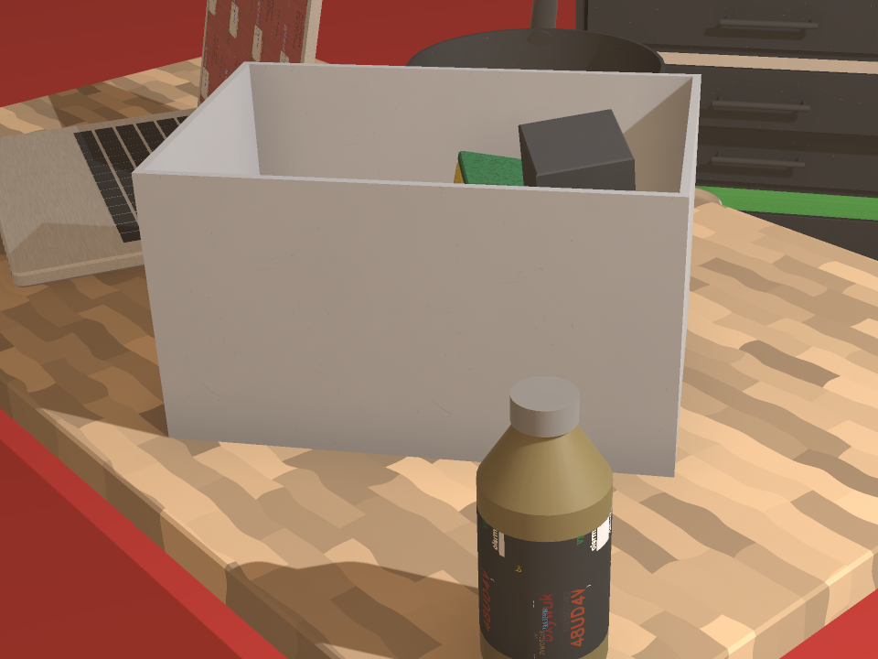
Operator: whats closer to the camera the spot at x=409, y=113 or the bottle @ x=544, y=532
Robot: bottle @ x=544, y=532
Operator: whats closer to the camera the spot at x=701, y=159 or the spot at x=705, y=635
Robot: spot at x=705, y=635
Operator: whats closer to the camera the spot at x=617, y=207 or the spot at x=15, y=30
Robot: spot at x=617, y=207
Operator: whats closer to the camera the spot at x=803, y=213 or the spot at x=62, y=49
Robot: spot at x=803, y=213
